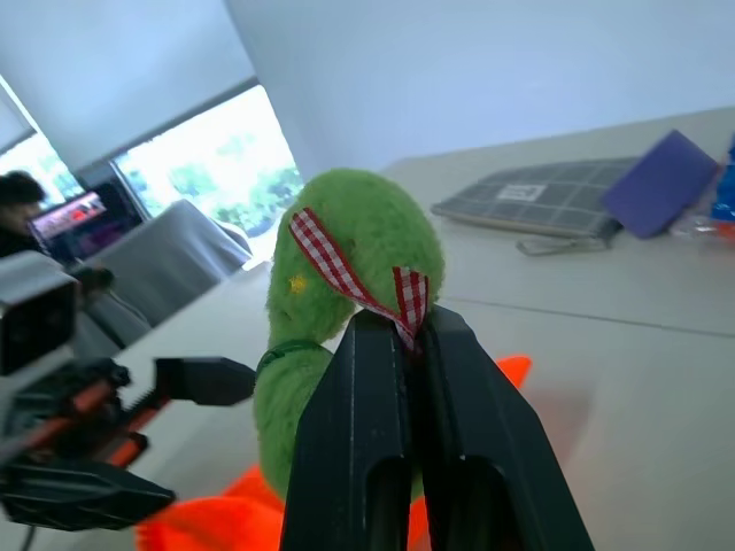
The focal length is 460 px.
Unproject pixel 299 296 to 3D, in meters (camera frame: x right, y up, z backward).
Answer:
(-0.015, -0.005, -0.107)

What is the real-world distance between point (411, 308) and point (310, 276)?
0.03 metres

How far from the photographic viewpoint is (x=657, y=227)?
1.173 ft

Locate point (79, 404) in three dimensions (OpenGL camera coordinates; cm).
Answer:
(-13.3, -6.1, -21.3)

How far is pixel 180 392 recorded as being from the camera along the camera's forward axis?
25.7 cm

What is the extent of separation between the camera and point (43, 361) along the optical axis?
0.707 ft

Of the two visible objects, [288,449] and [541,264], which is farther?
[541,264]

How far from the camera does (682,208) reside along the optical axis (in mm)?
350

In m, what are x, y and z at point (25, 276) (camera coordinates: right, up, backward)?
(-0.156, 0.000, -0.209)

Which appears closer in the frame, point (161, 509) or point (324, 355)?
point (324, 355)

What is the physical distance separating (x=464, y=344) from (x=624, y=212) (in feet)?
1.17

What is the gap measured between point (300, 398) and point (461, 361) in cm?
4.0

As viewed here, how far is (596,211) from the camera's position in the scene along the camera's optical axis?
15.66 inches

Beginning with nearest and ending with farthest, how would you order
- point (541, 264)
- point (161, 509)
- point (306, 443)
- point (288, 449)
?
point (306, 443)
point (288, 449)
point (161, 509)
point (541, 264)

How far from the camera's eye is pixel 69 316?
221mm

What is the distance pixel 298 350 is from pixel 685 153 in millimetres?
385

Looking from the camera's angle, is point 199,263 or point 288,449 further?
point 199,263

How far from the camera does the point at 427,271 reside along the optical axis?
88mm

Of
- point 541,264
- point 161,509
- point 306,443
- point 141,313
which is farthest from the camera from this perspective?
point 141,313

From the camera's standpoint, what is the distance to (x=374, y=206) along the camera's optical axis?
0.305ft

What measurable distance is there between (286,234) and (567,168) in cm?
44.6

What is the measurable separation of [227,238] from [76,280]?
1.01m

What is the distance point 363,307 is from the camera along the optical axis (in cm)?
9.4
